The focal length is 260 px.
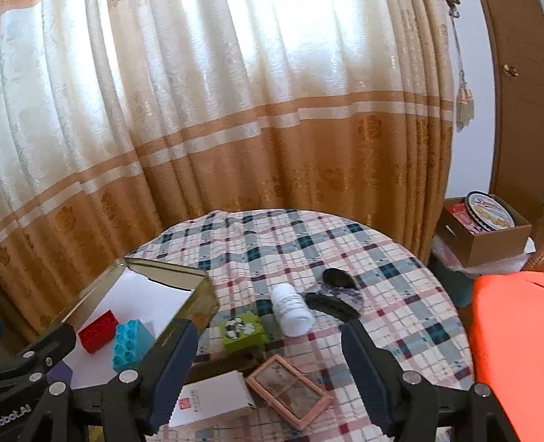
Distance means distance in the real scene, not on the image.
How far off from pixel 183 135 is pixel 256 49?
0.938ft

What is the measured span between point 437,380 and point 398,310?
94 mm

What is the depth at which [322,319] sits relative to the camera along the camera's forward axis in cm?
27.3

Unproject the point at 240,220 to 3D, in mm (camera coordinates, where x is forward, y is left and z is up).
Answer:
(495, 59, 2)

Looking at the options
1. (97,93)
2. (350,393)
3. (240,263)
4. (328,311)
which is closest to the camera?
(350,393)

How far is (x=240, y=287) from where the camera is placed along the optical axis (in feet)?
1.101

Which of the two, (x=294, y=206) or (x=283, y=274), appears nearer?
(x=283, y=274)

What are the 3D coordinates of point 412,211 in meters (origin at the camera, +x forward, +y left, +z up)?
(0.769, -0.451, 0.043)

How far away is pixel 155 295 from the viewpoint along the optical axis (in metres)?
0.345

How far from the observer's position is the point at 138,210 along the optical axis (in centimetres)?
67.4

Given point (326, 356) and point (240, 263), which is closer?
point (326, 356)

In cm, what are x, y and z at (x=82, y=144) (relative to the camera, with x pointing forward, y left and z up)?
(53.9, 48.7, 21.7)

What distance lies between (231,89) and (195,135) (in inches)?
5.38

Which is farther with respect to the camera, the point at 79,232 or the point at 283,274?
the point at 79,232

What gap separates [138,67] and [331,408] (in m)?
0.734

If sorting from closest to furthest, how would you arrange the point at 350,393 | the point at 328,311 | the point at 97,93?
the point at 350,393, the point at 328,311, the point at 97,93

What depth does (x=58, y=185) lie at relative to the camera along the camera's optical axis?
23.52 inches

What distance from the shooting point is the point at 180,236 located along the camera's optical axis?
475 millimetres

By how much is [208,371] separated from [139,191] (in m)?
0.545

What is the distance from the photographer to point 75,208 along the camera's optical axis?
0.655 m

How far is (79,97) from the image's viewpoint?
498mm

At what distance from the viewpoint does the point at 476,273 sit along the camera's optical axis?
71.4 cm

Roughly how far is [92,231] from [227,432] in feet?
2.571
